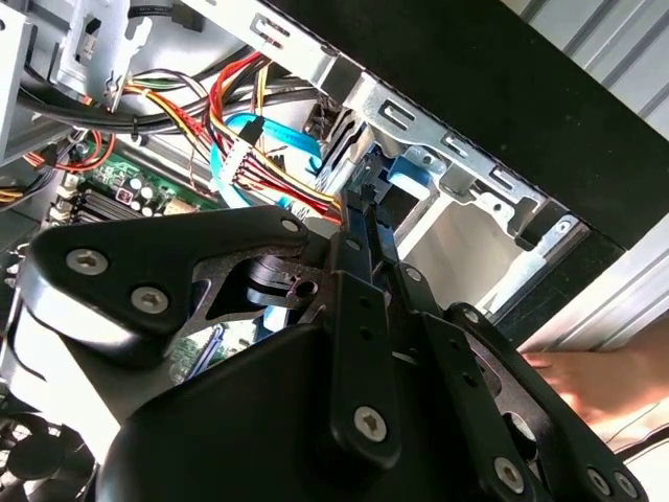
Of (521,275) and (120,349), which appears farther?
(521,275)

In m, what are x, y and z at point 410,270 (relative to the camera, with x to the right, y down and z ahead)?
(0.024, 0.007, 0.127)

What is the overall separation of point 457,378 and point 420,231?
96 millimetres

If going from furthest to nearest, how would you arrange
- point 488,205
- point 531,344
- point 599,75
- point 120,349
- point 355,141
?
point 531,344 → point 599,75 → point 355,141 → point 488,205 → point 120,349

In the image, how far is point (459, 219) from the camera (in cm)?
26.8

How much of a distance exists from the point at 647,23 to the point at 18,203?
0.458m

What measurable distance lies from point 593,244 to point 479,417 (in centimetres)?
11.0

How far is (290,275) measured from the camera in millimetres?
111

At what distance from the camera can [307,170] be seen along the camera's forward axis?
0.230m

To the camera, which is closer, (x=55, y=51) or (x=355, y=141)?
(x=355, y=141)

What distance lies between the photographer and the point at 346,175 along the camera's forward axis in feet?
0.550

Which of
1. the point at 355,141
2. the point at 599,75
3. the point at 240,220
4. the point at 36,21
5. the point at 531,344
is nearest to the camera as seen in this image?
the point at 240,220

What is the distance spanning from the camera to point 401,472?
6.8cm

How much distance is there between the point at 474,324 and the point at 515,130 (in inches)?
2.53

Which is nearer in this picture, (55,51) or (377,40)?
(377,40)

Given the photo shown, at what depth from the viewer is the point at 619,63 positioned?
0.936 feet

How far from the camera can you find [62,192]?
28.9 cm

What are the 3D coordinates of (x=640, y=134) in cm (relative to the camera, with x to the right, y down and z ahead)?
(10.0, -3.7, 13.4)

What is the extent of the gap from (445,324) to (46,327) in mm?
83

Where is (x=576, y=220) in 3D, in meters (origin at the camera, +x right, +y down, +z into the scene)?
(0.092, -0.011, 0.156)

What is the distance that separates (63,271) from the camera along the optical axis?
0.067 metres

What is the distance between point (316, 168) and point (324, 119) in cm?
5.4

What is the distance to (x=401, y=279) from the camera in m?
0.120
